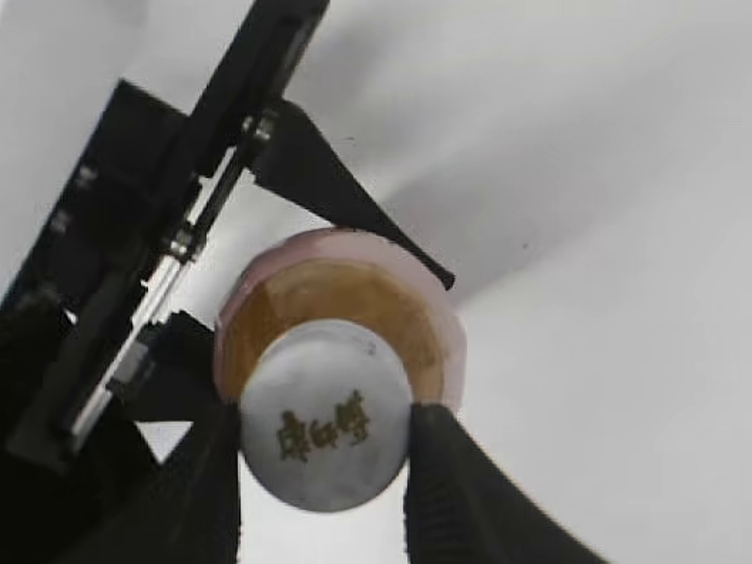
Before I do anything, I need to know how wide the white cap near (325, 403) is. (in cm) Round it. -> 3 centimetres
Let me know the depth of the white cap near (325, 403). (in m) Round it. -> 0.11 metres
